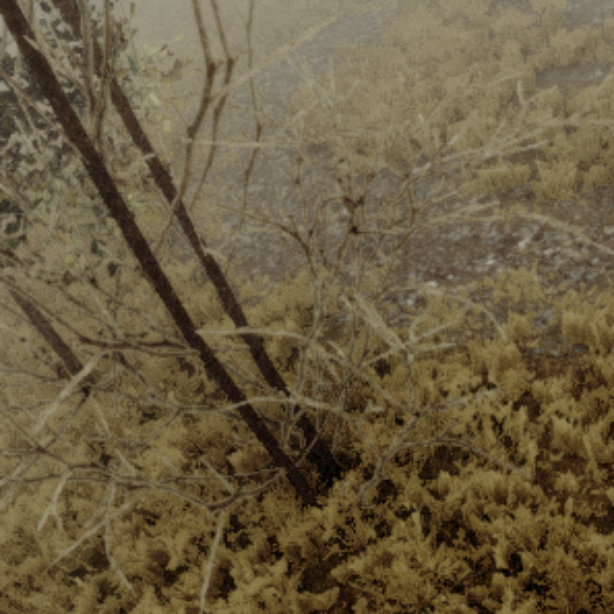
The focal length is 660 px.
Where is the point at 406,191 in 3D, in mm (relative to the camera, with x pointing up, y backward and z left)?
(562, -3353, -516)

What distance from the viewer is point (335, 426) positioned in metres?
6.26

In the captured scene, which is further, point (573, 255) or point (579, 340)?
point (573, 255)

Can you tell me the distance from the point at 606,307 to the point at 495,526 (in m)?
2.53

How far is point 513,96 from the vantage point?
1114 cm

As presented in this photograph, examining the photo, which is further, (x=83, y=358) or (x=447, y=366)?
(x=83, y=358)

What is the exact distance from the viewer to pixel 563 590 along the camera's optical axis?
3.78 metres

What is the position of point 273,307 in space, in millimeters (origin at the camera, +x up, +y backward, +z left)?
(-41, -8048, 341)

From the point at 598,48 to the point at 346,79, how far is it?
15.8 feet

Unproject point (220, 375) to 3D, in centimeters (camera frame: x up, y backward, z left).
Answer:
(-50, -469, 57)

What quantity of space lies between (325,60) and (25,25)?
13263 millimetres

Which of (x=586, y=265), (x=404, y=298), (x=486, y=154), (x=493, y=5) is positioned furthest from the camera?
(x=493, y=5)

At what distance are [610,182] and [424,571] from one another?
5765 mm

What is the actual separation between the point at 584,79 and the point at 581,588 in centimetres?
905

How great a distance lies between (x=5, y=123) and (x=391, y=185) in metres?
5.07

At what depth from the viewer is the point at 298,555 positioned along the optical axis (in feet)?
18.1

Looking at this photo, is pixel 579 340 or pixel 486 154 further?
pixel 579 340

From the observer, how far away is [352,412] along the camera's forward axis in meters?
6.52

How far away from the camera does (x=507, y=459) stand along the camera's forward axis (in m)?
5.51

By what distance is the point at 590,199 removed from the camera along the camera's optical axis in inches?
319

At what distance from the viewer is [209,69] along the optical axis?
11.6ft

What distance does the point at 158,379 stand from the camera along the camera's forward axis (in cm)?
726

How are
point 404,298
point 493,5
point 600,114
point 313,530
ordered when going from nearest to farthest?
1. point 313,530
2. point 404,298
3. point 600,114
4. point 493,5
